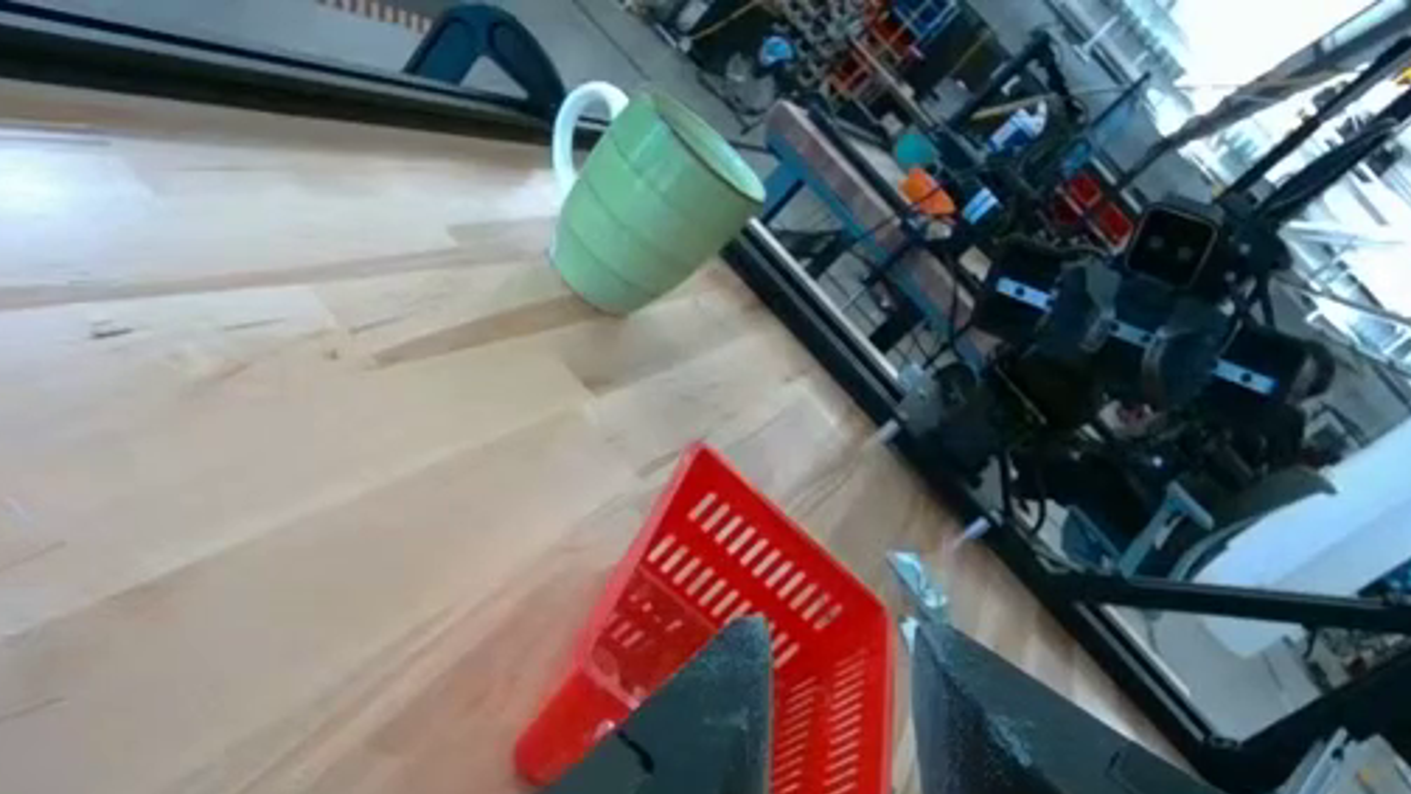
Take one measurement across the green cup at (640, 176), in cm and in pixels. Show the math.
Real size ~ 12.0 cm
Edges: (554, 263), (699, 118)
Size in the image = sqrt((699 - 554)**2 + (263 - 118)**2) = 205 px
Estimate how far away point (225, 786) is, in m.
0.208
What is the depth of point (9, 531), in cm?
21.1
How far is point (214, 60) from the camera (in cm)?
36.9
